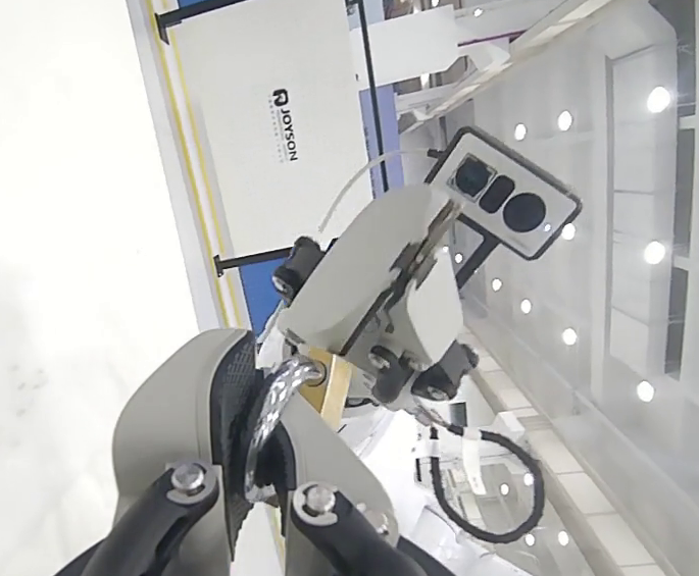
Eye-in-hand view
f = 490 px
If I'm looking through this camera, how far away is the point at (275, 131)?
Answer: 316 cm or so.
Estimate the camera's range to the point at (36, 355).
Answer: It's 33 cm away.
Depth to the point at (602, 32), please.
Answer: Roughly 876 cm from the viewpoint.
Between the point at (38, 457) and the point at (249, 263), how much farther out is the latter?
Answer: By about 308 cm.
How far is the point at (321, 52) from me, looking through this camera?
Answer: 304 cm or so.
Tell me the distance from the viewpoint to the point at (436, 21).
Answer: 889 cm from the camera.
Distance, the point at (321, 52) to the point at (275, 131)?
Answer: approx 49 cm
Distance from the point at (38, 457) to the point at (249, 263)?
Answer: Straight line: 313 cm.
